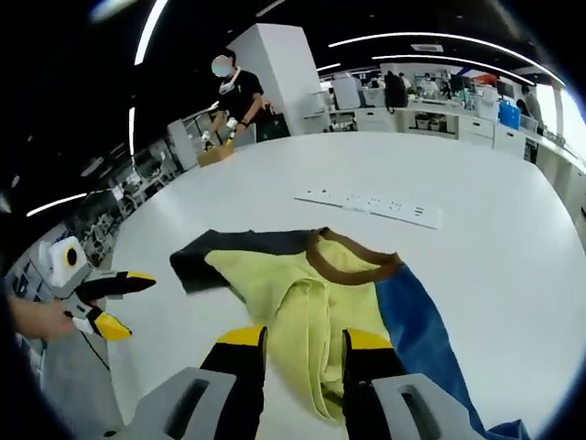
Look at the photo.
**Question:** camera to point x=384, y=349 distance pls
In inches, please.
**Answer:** 3 in from the camera.

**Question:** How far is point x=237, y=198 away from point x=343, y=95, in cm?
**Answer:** I'd say 209 cm.

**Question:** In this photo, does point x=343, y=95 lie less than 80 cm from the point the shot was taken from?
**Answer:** Nope

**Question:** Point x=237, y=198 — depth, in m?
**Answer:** The depth is 0.53 m.

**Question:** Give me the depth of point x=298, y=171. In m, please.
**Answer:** That's 0.54 m.

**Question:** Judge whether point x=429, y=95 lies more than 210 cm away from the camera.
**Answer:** Yep

